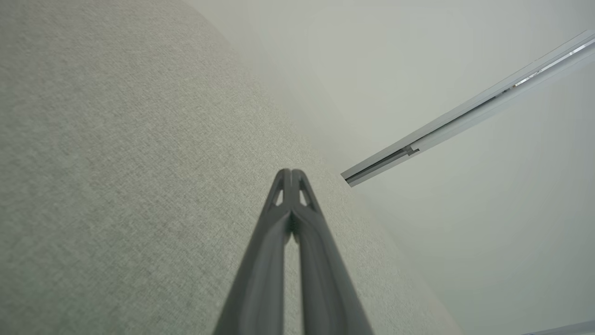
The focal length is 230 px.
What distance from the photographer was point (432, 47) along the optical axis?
0.576 metres

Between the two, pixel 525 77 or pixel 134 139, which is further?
pixel 525 77

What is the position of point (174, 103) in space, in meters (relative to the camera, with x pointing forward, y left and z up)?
(0.216, 0.117, 0.055)

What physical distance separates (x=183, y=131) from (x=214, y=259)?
11.5 cm

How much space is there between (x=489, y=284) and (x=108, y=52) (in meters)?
1.274

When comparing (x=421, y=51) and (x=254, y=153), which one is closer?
(x=254, y=153)

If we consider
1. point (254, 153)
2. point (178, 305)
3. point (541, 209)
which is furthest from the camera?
point (541, 209)

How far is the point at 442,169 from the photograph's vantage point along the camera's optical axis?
0.716 m

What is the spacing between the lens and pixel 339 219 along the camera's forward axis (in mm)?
328

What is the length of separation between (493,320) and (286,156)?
127.6cm

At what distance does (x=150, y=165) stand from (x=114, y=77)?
8.6 centimetres

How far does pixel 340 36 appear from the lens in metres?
0.608

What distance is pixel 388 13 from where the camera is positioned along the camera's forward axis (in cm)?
56.1

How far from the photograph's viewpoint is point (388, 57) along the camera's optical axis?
1.992 feet

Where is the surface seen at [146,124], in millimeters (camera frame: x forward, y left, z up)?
(182, 121, 29)

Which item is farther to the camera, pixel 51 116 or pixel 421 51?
pixel 421 51

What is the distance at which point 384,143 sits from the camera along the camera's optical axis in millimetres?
720

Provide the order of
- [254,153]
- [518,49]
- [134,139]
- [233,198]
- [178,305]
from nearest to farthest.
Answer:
[178,305] < [134,139] < [233,198] < [254,153] < [518,49]

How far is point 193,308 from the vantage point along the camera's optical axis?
14.0 cm

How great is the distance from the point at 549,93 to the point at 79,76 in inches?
36.13

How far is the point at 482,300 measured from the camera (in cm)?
89.9

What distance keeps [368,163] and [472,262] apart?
22.19 inches

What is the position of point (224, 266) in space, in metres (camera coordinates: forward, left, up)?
(0.167, 0.053, -0.078)
